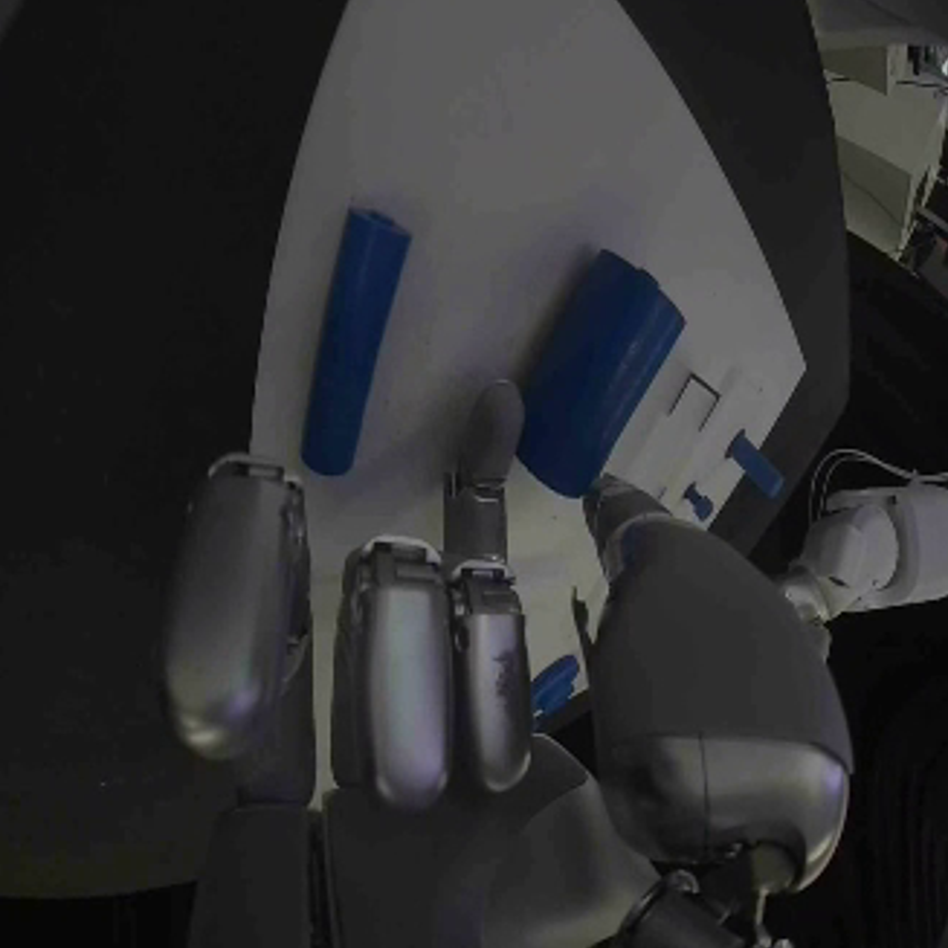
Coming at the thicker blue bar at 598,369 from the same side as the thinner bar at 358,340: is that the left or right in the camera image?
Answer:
left
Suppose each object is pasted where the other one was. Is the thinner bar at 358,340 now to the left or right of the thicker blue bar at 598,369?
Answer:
right
